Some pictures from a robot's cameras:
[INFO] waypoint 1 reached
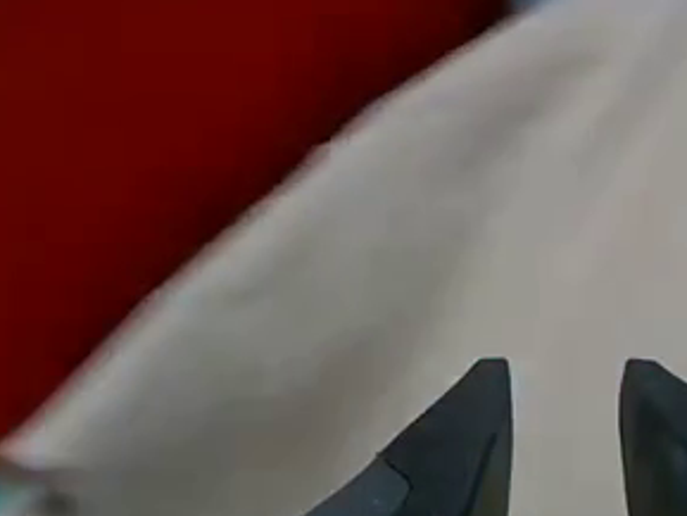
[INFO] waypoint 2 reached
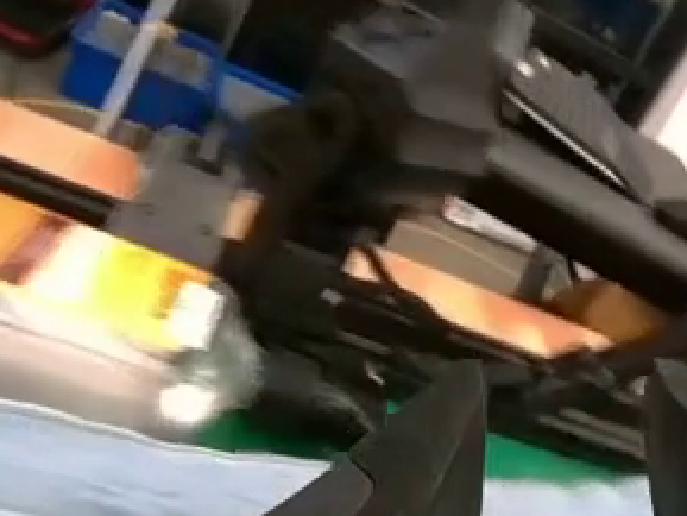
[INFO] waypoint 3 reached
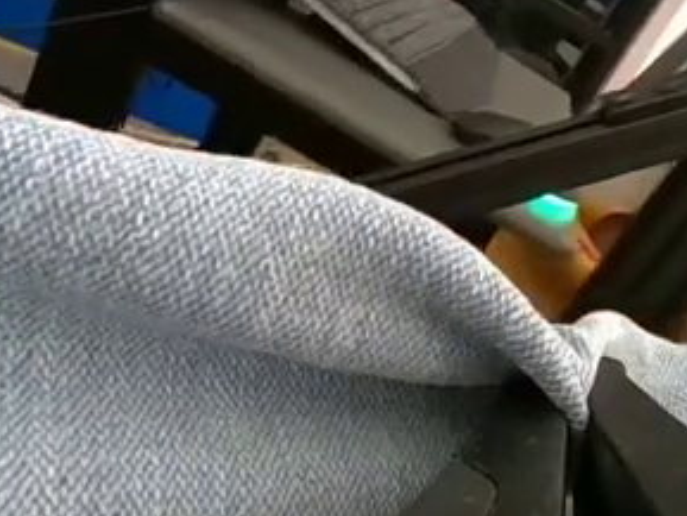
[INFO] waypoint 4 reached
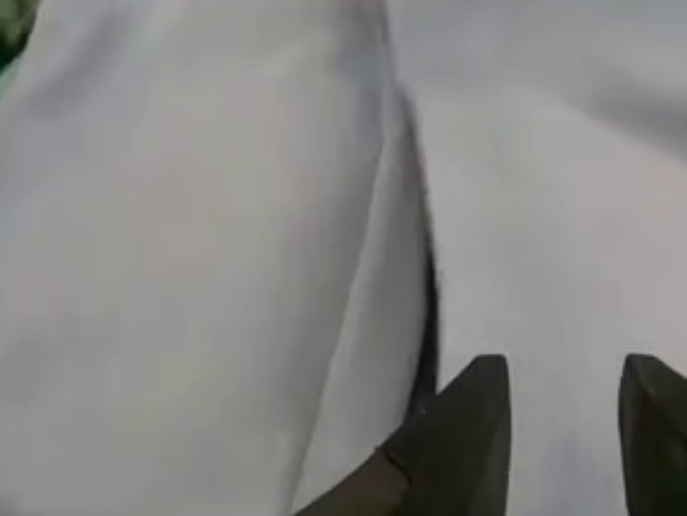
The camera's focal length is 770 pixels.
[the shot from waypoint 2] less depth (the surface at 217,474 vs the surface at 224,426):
the surface at 217,474
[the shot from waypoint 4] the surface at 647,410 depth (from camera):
8.4 centimeters
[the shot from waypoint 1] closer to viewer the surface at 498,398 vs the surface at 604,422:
the surface at 498,398
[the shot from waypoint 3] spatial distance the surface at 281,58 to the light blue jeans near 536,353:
52.7 centimeters
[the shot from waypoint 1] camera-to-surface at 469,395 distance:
8.9 centimeters
